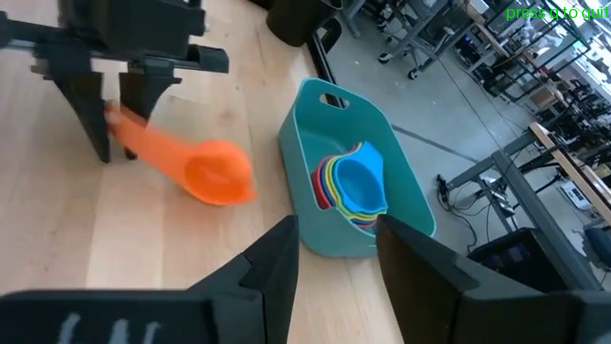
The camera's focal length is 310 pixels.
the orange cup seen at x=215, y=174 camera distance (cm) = 23
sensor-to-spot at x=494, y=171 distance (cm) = 263
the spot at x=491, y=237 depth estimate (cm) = 262
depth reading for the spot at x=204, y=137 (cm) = 32
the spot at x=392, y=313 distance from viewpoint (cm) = 34
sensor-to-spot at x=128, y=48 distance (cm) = 18
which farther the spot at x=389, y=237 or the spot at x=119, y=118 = spot at x=119, y=118
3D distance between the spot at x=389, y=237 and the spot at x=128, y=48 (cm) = 18
